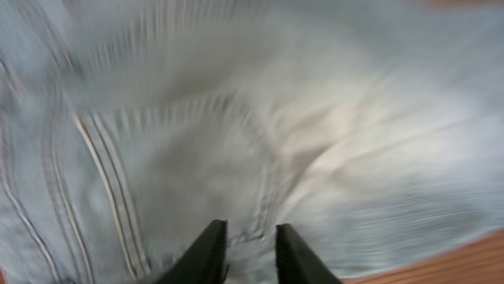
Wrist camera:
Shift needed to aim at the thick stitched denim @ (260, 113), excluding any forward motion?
right: 0.6 centimeters / up: 0.0 centimeters
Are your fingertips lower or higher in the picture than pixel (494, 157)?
lower
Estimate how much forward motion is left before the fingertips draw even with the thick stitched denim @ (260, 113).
13.0 centimeters
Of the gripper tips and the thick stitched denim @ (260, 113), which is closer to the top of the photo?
the thick stitched denim @ (260, 113)
